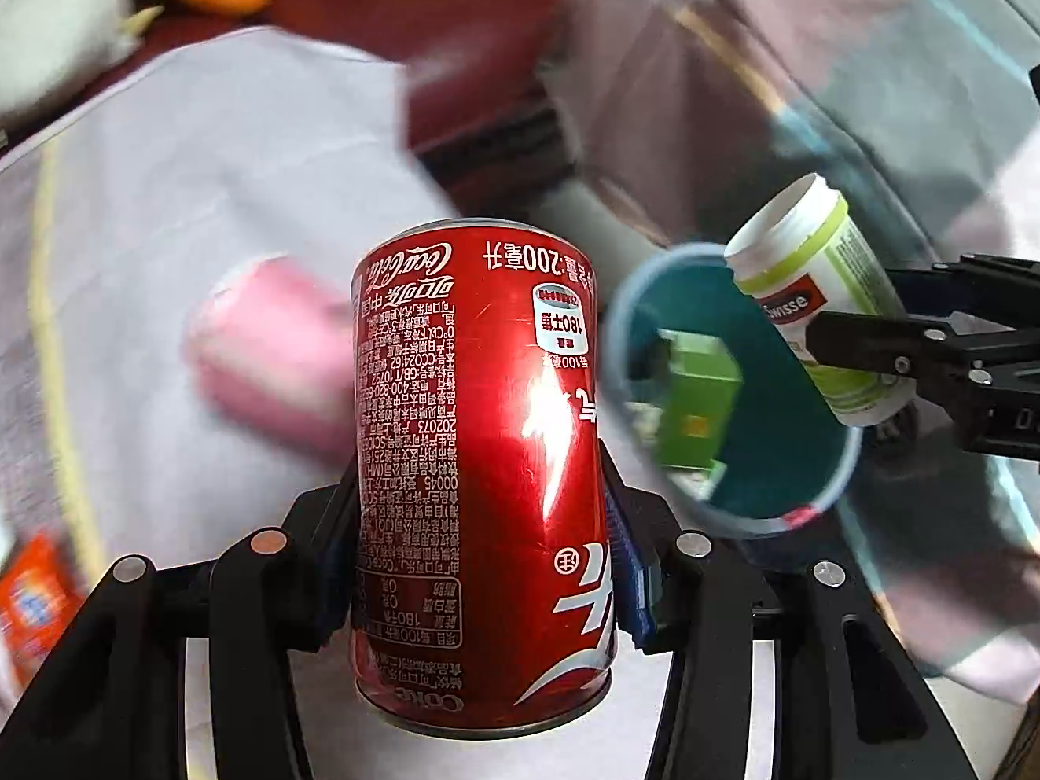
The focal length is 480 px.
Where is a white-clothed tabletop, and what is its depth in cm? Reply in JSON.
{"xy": [273, 137], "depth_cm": 29.2}
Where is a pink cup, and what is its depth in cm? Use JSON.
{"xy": [277, 357], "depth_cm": 15.7}
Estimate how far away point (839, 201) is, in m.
0.13
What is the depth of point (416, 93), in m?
0.49
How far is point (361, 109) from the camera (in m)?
0.33
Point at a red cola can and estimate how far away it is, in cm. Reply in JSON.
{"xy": [478, 465], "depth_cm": 7.7}
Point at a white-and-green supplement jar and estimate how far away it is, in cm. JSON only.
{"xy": [813, 300], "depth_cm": 13.2}
